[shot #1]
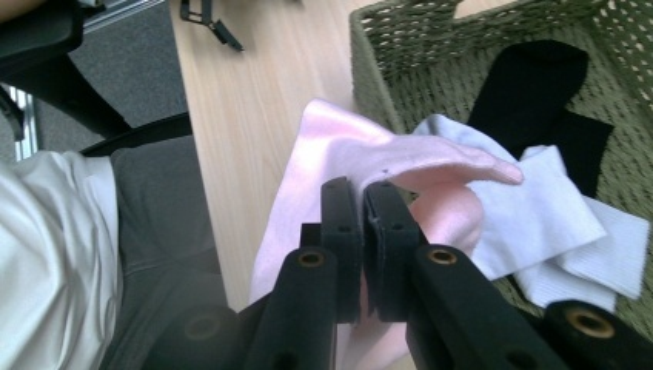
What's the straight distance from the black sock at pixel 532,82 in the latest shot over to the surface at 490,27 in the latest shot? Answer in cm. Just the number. 6.6
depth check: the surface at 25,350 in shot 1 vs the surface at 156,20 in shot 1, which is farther surface at 156,20 in shot 1
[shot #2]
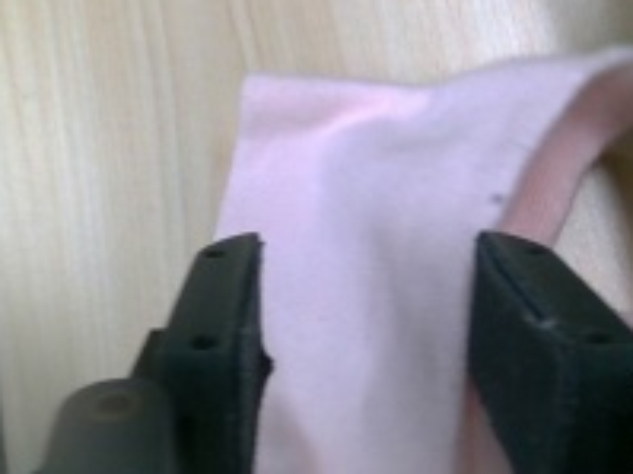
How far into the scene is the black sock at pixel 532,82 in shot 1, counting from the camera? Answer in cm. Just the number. 31.6
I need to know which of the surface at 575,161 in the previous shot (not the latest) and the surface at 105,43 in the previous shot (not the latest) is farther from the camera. surface at 105,43 in the previous shot (not the latest)
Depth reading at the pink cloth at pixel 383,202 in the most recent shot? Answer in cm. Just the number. 12.8
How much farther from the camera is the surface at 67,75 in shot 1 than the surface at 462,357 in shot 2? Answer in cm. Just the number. 36.9
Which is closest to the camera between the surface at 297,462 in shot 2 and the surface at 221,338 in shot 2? surface at 221,338 in shot 2
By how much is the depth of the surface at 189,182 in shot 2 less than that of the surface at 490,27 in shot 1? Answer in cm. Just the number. 12.7
